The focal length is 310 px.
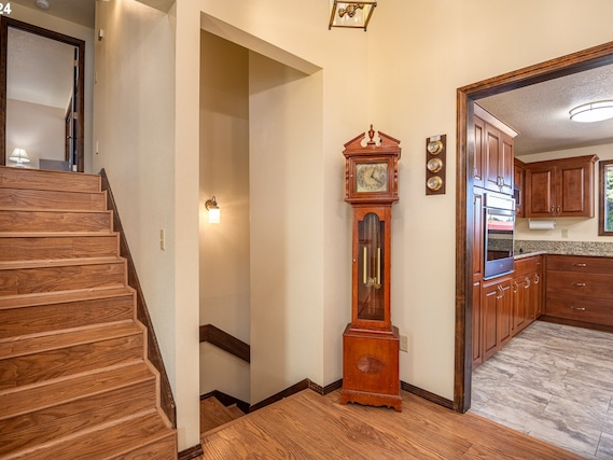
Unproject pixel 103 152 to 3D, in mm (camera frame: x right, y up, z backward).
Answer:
(-2255, 863, -3505)

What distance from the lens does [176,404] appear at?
68.2 inches

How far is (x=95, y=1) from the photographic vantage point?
3968 mm

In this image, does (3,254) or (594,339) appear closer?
(3,254)

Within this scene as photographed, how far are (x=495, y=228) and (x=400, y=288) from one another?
1424 mm

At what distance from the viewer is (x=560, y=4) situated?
1.80 meters

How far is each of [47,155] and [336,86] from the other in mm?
7583

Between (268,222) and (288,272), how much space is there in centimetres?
51

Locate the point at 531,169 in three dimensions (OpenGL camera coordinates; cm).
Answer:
(363, 97, -505)

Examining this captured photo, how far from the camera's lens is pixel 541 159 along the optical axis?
5.25 m

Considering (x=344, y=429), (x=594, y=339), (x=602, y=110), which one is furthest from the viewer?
(x=594, y=339)

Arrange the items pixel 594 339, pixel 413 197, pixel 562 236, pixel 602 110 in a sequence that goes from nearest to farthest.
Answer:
pixel 413 197 < pixel 602 110 < pixel 594 339 < pixel 562 236

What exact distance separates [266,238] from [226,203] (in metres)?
1.11

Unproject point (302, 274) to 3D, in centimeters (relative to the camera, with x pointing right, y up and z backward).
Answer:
(-3, -37, -262)

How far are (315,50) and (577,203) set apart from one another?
4.69 meters

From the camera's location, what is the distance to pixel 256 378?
3139 millimetres

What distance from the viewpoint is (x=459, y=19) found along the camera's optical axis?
2205 millimetres

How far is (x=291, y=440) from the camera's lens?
189cm

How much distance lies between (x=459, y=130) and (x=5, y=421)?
3.05 metres

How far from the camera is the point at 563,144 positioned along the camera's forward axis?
4.86m

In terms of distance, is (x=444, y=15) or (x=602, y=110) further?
(x=602, y=110)

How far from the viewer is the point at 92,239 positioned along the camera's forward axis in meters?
2.59
